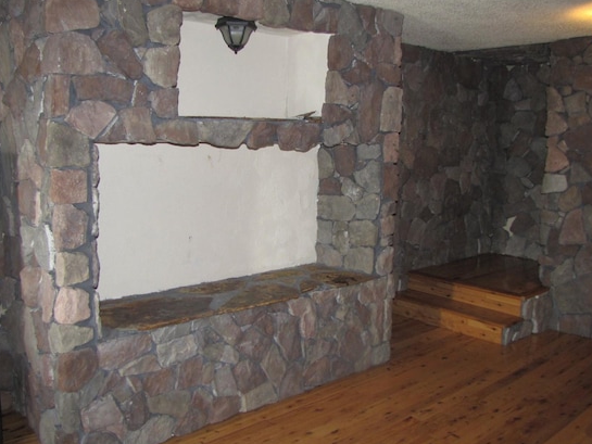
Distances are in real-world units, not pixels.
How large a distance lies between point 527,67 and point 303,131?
3.52 meters

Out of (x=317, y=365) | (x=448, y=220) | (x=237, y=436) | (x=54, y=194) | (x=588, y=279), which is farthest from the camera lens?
(x=448, y=220)

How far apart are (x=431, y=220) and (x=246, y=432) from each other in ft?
10.2

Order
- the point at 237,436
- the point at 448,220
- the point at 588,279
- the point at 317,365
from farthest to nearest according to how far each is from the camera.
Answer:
the point at 448,220, the point at 588,279, the point at 317,365, the point at 237,436

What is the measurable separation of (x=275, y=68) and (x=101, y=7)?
1.52 metres

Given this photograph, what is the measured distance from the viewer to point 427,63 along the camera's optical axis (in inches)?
201

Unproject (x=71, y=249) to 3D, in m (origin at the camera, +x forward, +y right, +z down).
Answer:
(2.47, -0.97, 0.12)

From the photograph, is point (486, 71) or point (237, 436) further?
point (486, 71)

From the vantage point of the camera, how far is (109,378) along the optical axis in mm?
2609

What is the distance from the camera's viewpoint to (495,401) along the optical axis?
3320 millimetres

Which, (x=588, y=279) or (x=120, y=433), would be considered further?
(x=588, y=279)

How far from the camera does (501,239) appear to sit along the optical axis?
6.04 m

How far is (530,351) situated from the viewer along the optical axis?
163 inches

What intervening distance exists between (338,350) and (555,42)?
3.00 metres

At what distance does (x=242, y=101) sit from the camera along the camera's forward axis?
3627 millimetres

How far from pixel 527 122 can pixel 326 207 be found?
2.96 meters

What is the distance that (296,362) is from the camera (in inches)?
130

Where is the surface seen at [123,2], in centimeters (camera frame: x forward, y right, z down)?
(246, -75, -95)

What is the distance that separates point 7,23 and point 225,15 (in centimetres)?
103

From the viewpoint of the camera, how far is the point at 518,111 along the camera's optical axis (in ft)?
19.1

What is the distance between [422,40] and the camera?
467cm

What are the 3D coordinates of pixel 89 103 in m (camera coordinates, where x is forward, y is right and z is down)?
(2.44, -0.88, -0.51)

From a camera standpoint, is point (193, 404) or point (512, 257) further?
point (512, 257)
